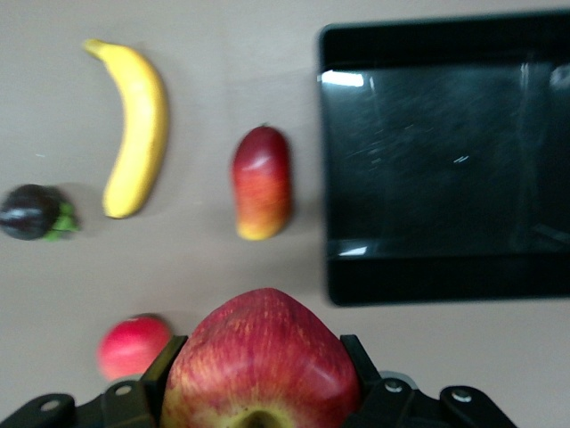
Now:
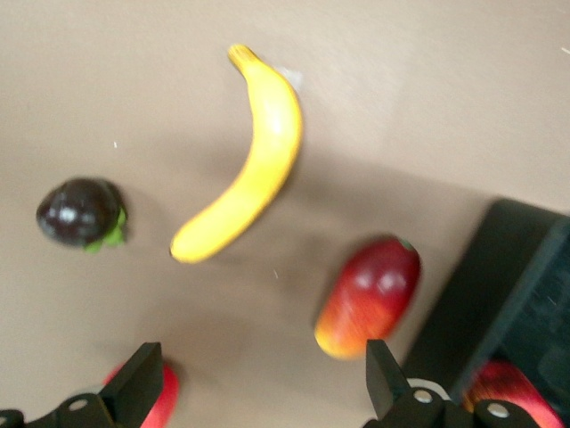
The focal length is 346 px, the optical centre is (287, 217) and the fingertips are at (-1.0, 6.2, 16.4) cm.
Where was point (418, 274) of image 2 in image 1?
[283, 143]
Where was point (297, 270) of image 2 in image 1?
[209, 191]
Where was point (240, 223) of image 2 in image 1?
[142, 164]
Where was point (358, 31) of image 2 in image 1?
out of view
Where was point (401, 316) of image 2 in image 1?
[286, 180]
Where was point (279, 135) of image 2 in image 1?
[142, 91]
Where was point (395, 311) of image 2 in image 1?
[277, 176]
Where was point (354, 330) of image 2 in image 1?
[254, 203]
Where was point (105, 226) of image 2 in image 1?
[52, 214]
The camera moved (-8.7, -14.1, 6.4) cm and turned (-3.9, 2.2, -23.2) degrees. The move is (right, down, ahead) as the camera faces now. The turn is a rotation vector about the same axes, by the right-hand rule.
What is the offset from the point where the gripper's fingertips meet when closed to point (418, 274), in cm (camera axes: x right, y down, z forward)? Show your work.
Same point in image 1: (283, 143)
Lens distortion: small
Without the rotation = (283, 143) rotated by (3.9, -2.2, 23.2) degrees = (305, 120)
Parallax in y = 120 − 274 = -154 px
Pixels from centre = 120 − 217 = -97 px
Depth = (focal length × move down − pixels from centre × move ahead) / parallax = (346 × (-14.1) − (-97) × 6.4) / (-154) = (-4878.6 − (-620.8)) / (-154) = -4257.8 / (-154) = 27.6 cm
Right of the camera = (x − centre x) × depth / focal length = (418 − 287) × 27.6 / 346 = 10.4 cm
Down from the camera = (y − centre y) × depth / focal length = (274 − 217) × 27.6 / 346 = 4.5 cm
Offset = (right, down, depth) − fingertips = (10.4, 4.5, 27.6) − (-1.0, 6.2, 16.4) = (11.4, -1.7, 11.2) cm
Is that point where the fingertips would close? no
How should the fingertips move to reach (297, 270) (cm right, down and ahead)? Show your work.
Same point in image 1: (209, 191)
Lens distortion: small
Without the rotation = (209, 191) rotated by (3.9, -2.2, 23.2) degrees = (216, 135)
Parallax in y = 135 − 270 = -135 px
Pixels from centre = 135 − 217 = -82 px
Depth = (focal length × move down − pixels from centre × move ahead) / parallax = (346 × (-14.1) − (-82) × 6.4) / (-135) = (-4878.6 − (-524.8)) / (-135) = -4353.8 / (-135) = 32.3 cm
Right of the camera = (x − centre x) × depth / focal length = (297 − 287) × 32.3 / 346 = 0.9 cm
Down from the camera = (y − centre y) × depth / focal length = (270 − 217) × 32.3 / 346 = 4.9 cm
Offset = (right, down, depth) − fingertips = (0.9, 4.9, 32.3) − (-1.0, 6.2, 16.4) = (1.9, -1.3, 15.9) cm
Is that point where the fingertips would close? no
